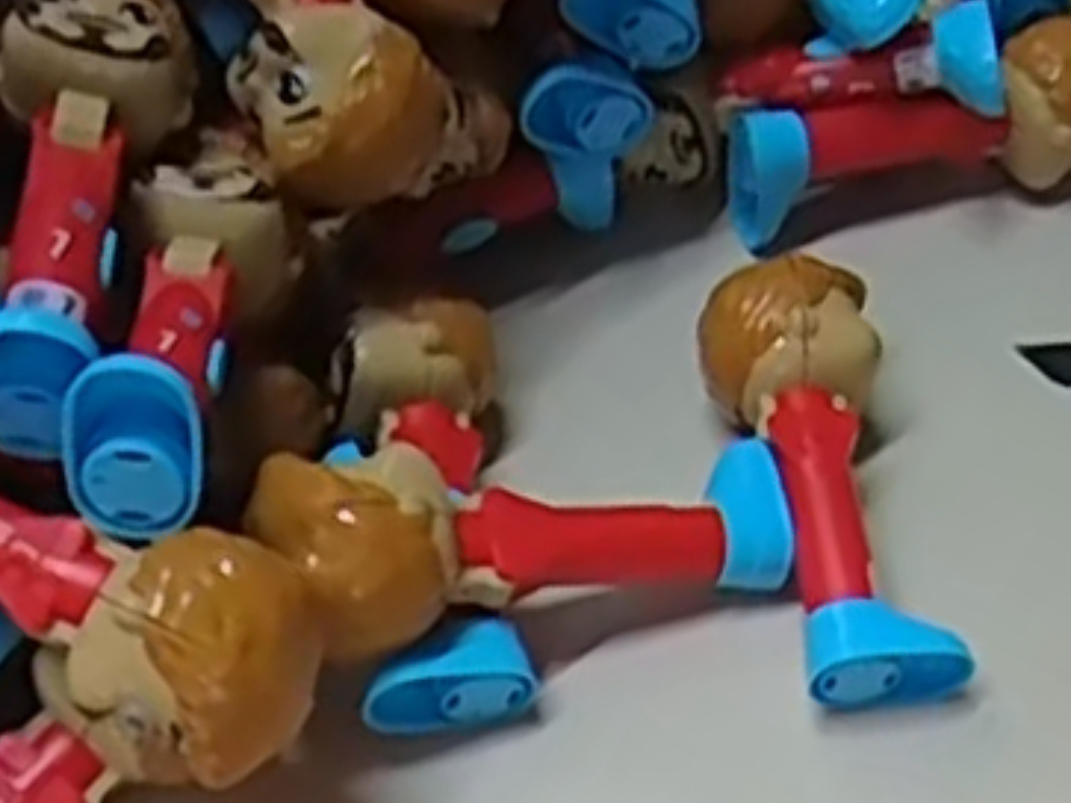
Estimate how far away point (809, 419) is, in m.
0.395
